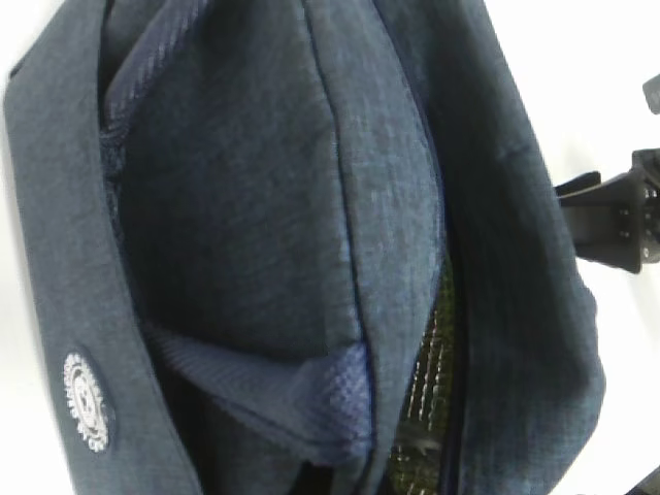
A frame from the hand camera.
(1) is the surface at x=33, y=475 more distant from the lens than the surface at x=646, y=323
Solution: No
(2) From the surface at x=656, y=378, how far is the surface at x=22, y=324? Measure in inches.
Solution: 19.1
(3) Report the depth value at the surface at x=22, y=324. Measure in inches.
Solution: 10.2
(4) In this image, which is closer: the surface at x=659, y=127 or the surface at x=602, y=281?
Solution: surface at x=602, y=281
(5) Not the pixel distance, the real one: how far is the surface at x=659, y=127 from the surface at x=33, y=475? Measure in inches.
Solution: 26.0
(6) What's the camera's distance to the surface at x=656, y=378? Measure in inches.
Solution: 17.5
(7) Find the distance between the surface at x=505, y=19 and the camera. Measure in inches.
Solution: 20.1
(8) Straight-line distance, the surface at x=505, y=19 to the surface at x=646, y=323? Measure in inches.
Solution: 12.6
